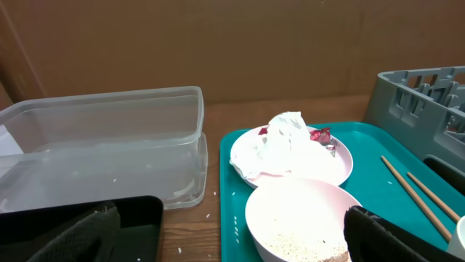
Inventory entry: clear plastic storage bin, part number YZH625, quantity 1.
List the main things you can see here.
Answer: Clear plastic bin, black bin, teal tray, white bowl, plate with crumpled white material, wooden sticks, grey basket
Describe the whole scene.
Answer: A teal tray sits on a brown surface, holding a white bowl, a plate with crumpled white material and something red on it, and a pair of thin wooden sticks. To the left are a clear plastic bin and a black container, and to the right is a grey plastic basket. Dark gripper parts show at the bottom corners.
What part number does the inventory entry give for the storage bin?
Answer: The part number given for the storage bin is YZH625.
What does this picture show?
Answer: It shows a teal tray with a white bowl, a plate and wooden sticks on it, with plastic containers on either side.
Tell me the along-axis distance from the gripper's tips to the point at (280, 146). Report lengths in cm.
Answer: 24.8
